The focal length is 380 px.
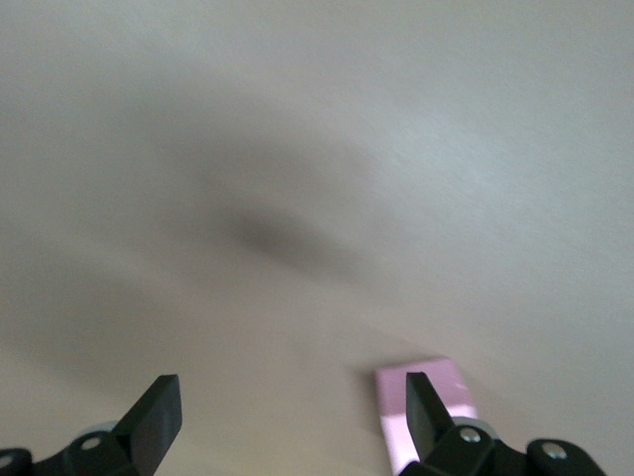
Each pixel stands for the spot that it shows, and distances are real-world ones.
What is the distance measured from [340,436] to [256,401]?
81 mm

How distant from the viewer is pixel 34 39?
0.904 ft

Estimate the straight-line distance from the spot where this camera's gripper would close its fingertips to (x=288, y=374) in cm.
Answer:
17.0

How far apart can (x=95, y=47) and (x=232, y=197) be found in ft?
0.473

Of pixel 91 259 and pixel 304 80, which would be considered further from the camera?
pixel 91 259

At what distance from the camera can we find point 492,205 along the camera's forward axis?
0.913ft

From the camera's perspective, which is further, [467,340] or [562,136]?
[467,340]

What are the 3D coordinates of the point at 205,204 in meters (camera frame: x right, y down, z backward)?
(-0.088, -0.027, -0.295)

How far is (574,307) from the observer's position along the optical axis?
0.291 meters

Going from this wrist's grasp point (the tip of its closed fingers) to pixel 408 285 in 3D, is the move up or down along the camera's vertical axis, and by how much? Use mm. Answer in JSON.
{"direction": "up", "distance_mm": 24}

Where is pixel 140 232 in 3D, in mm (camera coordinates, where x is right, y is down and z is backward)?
(-143, -6, -304)

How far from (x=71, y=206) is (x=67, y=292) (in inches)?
2.93

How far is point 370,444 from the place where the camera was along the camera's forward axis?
335 mm

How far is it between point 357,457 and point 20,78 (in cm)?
40.9

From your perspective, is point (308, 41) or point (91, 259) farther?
point (91, 259)

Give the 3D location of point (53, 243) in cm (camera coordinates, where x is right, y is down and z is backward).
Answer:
(-21.8, 0.3, -31.2)

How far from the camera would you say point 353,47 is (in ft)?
0.855

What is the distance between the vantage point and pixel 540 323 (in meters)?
0.296

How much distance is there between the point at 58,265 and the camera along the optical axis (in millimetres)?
316

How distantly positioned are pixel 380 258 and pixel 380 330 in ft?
0.199

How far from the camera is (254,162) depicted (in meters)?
0.284

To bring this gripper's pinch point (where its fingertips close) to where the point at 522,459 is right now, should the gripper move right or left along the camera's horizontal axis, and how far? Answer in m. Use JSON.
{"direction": "right", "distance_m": 0.064}

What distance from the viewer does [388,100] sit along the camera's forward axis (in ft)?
0.876

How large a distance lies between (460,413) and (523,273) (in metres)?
0.113

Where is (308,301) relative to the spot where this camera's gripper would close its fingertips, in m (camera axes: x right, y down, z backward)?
(0.002, -0.010, -0.143)
